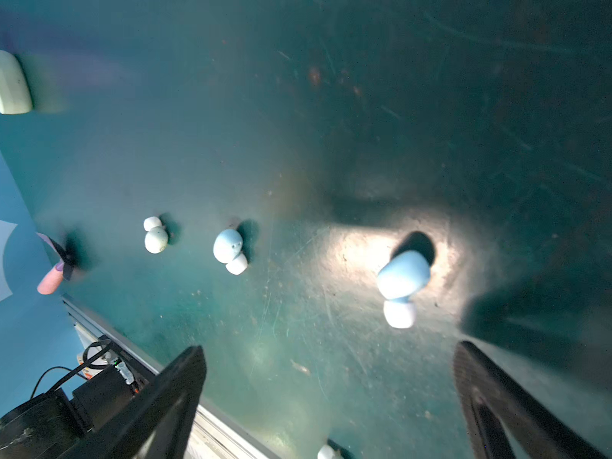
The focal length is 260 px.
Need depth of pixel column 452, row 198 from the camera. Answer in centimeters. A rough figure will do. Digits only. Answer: 9
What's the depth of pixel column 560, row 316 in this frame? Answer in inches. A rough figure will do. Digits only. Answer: 3
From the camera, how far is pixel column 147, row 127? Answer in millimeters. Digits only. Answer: 182
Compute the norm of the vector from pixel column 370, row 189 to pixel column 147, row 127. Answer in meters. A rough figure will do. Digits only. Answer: 0.17
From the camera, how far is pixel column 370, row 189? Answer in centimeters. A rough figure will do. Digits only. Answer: 10
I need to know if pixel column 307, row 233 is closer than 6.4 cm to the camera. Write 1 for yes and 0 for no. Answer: 0
